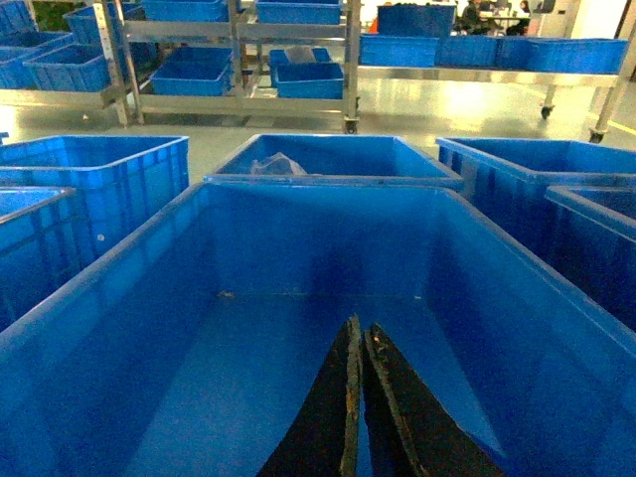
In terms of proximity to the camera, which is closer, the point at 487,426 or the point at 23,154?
the point at 487,426

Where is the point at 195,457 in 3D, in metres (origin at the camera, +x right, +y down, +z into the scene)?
(-0.104, 0.166, 0.317)

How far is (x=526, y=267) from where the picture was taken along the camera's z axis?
29.4cm

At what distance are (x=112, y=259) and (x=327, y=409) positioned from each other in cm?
25.9

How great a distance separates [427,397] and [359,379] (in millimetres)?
13

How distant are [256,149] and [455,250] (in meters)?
0.55

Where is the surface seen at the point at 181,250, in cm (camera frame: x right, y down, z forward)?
(-14.8, 0.3, 40.8)

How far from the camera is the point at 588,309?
0.23m

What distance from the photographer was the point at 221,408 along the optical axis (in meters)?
0.36

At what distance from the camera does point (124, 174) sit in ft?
2.08

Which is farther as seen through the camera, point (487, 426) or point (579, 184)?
point (579, 184)

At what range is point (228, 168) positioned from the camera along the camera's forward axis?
598 millimetres

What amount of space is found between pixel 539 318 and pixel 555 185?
32.2cm

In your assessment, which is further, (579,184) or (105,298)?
(579,184)

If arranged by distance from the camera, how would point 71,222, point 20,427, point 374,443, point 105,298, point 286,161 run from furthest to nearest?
point 286,161, point 71,222, point 105,298, point 20,427, point 374,443

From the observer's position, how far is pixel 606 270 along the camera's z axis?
1.351 ft

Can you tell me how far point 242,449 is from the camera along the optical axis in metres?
0.33

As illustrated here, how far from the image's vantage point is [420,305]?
0.52 meters

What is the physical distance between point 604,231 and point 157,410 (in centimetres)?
47.0

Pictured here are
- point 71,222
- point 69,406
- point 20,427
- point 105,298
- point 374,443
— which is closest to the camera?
point 374,443

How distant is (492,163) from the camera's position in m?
0.64

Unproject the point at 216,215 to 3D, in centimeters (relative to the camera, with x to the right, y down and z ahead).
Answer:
(-14.0, -4.2, 50.9)

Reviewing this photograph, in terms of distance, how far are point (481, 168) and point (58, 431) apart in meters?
0.68
